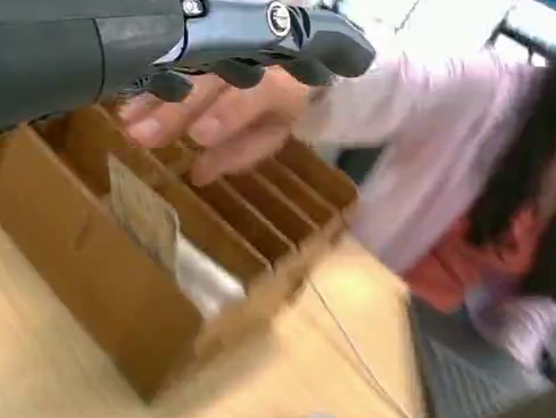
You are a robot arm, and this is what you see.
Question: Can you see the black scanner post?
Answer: Nope

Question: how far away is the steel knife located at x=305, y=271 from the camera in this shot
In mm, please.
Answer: I can't spot any steel knife.

